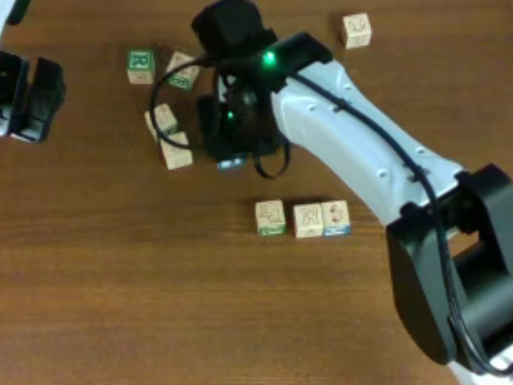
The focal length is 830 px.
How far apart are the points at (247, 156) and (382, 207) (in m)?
0.30
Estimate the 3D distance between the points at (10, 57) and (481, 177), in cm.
36.4
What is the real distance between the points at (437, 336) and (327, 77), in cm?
22.5
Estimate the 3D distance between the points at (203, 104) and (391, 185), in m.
0.33
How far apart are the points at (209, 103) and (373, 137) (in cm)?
29.0
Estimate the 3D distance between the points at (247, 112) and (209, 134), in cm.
15.6
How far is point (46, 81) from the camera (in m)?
0.67
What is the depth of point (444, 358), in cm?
59.4
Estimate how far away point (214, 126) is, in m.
0.87
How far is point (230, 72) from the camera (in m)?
0.80
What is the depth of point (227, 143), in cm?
86.9
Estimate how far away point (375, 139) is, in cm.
61.9
